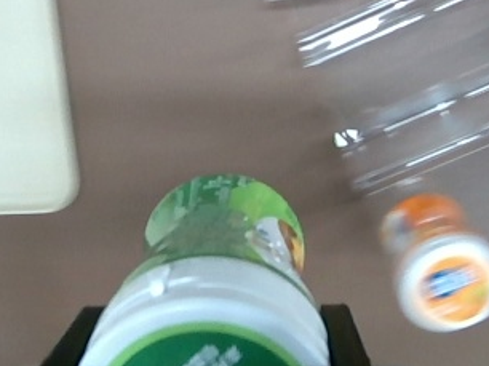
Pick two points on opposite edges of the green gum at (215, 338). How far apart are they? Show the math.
Real span ≈ 4.7 cm
Opposite edges: (90, 338), (326, 338)
Apparent span = 326 - 90 = 236 px
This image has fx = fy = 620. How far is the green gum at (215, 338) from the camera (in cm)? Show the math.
Depth = focal length · real span / apparent span = 620 · 4.7 / 236 = 12.3 cm
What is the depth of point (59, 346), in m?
0.13
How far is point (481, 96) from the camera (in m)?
0.55
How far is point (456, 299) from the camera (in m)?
0.35
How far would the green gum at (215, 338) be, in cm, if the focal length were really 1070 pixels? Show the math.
Depth = focal length · real span / apparent span = 1070 · 4.7 / 236 = 21.3 cm
